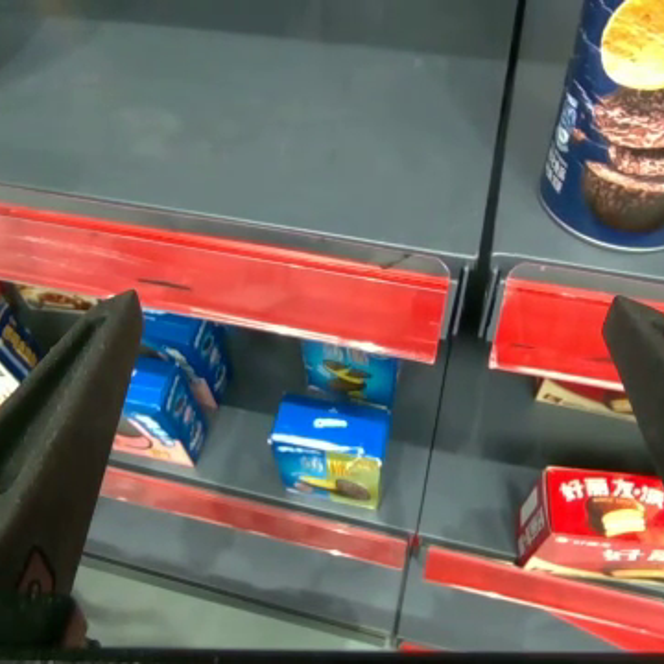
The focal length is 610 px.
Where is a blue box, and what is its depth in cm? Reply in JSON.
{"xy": [331, 434], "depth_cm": 51.3}
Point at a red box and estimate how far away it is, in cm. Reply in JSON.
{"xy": [598, 519], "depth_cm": 48.3}
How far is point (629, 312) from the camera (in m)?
0.112
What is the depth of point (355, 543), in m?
0.613
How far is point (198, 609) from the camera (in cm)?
122.5
